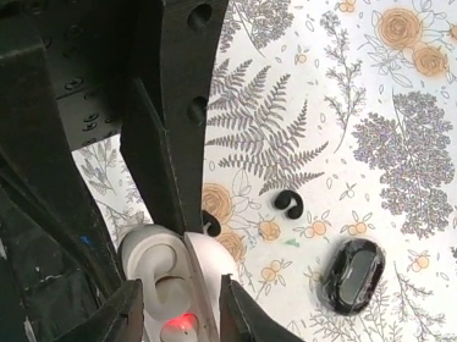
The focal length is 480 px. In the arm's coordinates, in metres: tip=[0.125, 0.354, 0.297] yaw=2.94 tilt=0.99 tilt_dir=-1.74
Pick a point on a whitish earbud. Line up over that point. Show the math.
Whitish earbud: at (180, 332)
Going straight down, the gripper lands at: (185, 290)
Gap right in the image ≈ -0.002 m
Gap up in the image ≈ -0.016 m
Image right, in the arm's axes = (cos(yaw), sin(yaw)) = (cos(2.94), sin(2.94)) = (-0.980, 0.200)
Image up, in the arm's axes = (-sin(yaw), cos(yaw)) = (-0.200, -0.980)
Move = gap right · image right + gap up · image up = -0.002 · (-0.980, 0.200) + (-0.016) · (-0.200, -0.980) = (0.005, 0.015) m
Goal = tip + move = (0.125, 0.354) + (0.005, 0.015) = (0.130, 0.369) m
Length of the move = √(0.005² + 0.015²) = 0.016 m
Already lined up (within 0.02 m)? 0.016 < 0.02, so yes
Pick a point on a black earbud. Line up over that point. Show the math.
Black earbud: at (288, 202)
Going straight down, the gripper lands at: (185, 290)
Gap right in the image ≈ 0.075 m
Gap up in the image ≈ 0.076 m
Image right, in the arm's axes = (cos(yaw), sin(yaw)) = (cos(2.94), sin(2.94)) = (-0.980, 0.200)
Image up, in the arm's axes = (-sin(yaw), cos(yaw)) = (-0.200, -0.980)
Move = gap right · image right + gap up · image up = 0.075 · (-0.980, 0.200) + 0.076 · (-0.200, -0.980) = (-0.089, -0.059) m
Goal = tip + move = (0.125, 0.354) + (-0.089, -0.059) = (0.036, 0.295) m
Length of the move = √((-0.089)² + (-0.059)²) = 0.107 m
Already lined up (within 0.02 m)? 0.107 ≥ 0.02, so no
